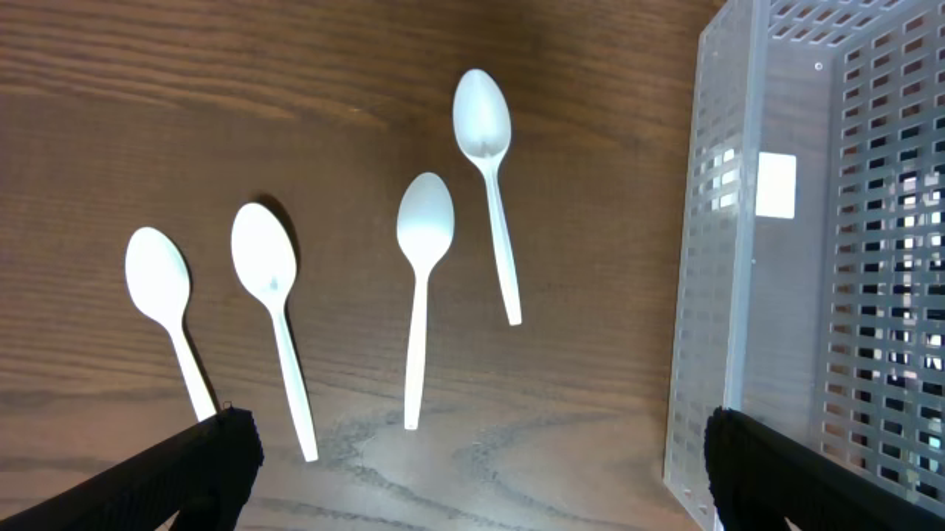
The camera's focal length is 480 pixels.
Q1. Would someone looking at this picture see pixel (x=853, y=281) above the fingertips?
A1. Yes

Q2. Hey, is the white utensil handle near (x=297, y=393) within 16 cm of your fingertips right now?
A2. No

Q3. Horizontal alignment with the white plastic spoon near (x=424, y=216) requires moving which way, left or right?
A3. Left

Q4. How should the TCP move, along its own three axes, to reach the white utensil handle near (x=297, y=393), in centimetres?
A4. Left: 11.5 cm, down: 13.7 cm, forward: 17.1 cm

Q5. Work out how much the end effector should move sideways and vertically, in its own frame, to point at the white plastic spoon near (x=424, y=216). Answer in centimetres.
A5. Left: 3.4 cm, down: 3.7 cm

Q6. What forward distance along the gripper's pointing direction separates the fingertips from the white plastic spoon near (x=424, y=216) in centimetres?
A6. 22.7 cm

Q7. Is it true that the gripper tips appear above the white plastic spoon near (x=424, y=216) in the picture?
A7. No

